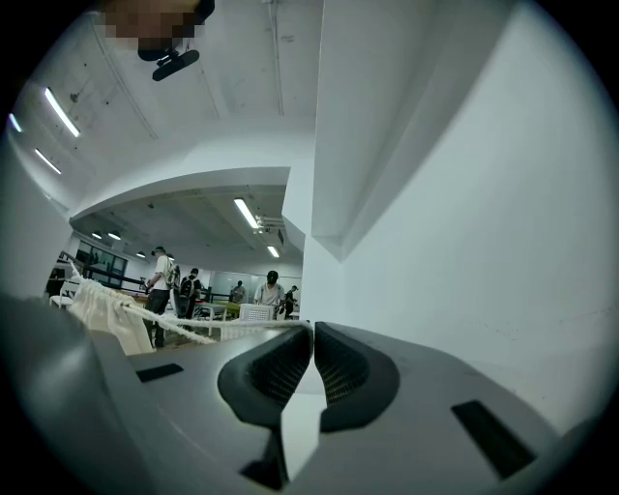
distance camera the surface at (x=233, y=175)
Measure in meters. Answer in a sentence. The depth at the surface at (x=233, y=175) is 1.18 m.
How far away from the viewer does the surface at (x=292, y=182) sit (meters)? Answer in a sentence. The distance from the camera to the surface at (x=292, y=182) is 0.91 m.
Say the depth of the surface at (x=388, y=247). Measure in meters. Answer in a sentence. The surface at (x=388, y=247) is at a depth of 0.29 m.
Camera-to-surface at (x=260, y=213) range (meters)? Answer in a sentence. The camera sees the surface at (x=260, y=213) at a depth of 3.69 m.
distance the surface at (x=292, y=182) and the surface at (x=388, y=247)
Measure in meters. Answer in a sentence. A string stretched from the surface at (x=292, y=182) to the surface at (x=388, y=247) would measure 0.82 m.
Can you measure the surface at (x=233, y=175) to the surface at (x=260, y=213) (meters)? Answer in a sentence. The actual distance between the surface at (x=233, y=175) and the surface at (x=260, y=213) is close to 2.59 m.
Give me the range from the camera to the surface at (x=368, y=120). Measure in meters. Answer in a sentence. In this image, the depth of the surface at (x=368, y=120) is roughly 0.23 m.
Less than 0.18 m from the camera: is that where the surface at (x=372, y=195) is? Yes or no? No
